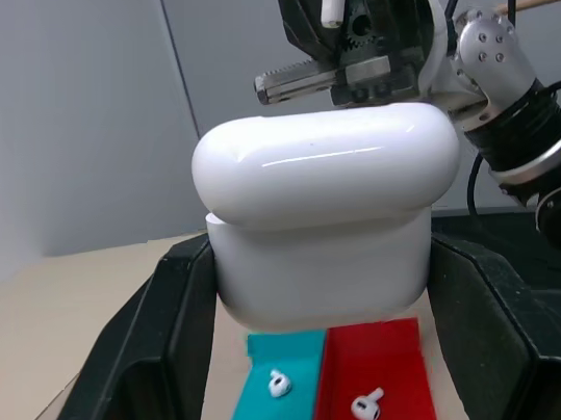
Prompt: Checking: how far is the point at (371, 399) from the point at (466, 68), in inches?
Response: About 8.7 in, straight-line.

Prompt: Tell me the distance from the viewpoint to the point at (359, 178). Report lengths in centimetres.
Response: 7.3 cm, roughly.

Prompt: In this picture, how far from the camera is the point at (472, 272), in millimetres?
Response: Around 74 mm.

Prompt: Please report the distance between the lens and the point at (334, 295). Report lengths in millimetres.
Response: That's 90 mm.

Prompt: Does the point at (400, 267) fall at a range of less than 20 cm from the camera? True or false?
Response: true

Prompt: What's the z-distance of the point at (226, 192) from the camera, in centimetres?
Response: 7.3 cm.

